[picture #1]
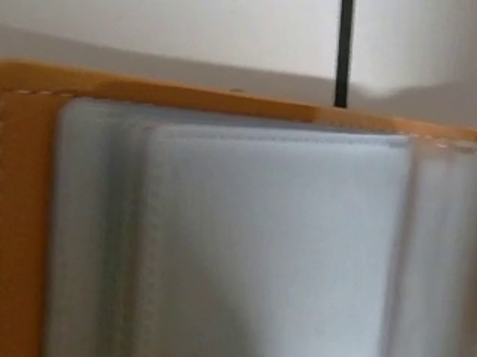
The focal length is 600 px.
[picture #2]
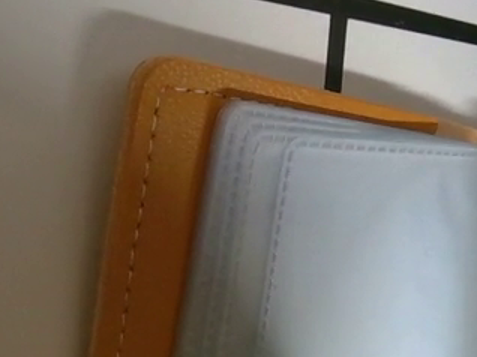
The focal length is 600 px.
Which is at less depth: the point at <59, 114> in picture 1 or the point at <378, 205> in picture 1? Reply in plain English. The point at <59, 114> in picture 1, I think.
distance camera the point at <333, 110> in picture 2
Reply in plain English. I'd say 3.8 inches.
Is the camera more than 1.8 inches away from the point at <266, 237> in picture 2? yes
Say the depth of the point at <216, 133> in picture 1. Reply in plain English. It's 3.4 inches away.
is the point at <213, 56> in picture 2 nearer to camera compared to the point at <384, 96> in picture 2 yes
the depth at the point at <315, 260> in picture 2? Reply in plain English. 3.5 inches or so.
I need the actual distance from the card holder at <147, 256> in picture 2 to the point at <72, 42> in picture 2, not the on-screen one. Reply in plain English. 1.1 inches or so.
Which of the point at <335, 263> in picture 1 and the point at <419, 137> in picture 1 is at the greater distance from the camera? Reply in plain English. The point at <419, 137> in picture 1, I'd say.
